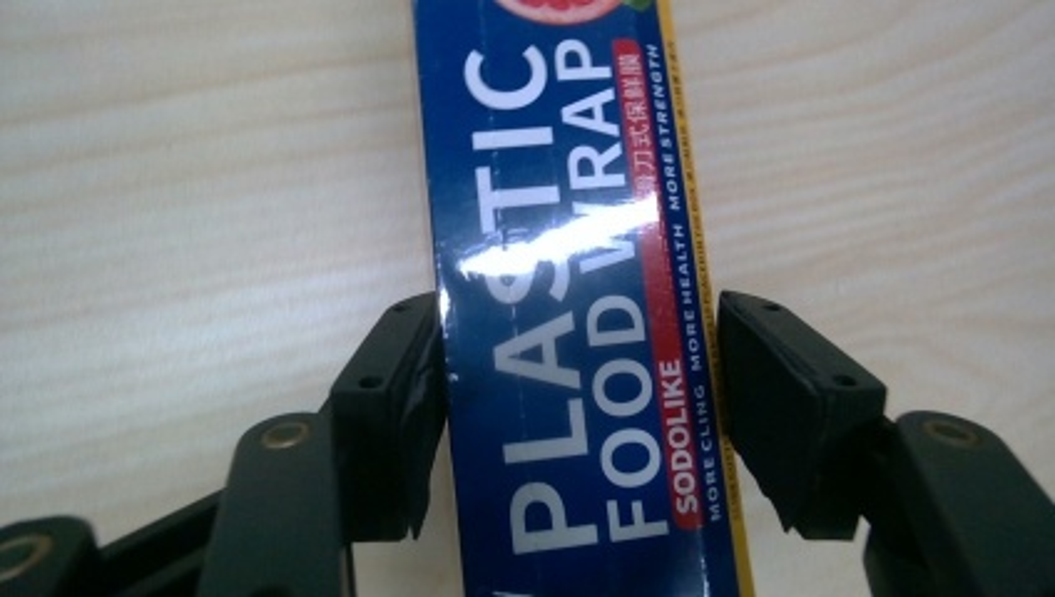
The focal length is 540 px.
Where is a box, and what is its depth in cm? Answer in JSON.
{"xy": [566, 309], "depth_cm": 9.0}
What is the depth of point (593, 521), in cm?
8.4
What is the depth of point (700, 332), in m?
0.091
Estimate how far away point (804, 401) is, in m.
0.072
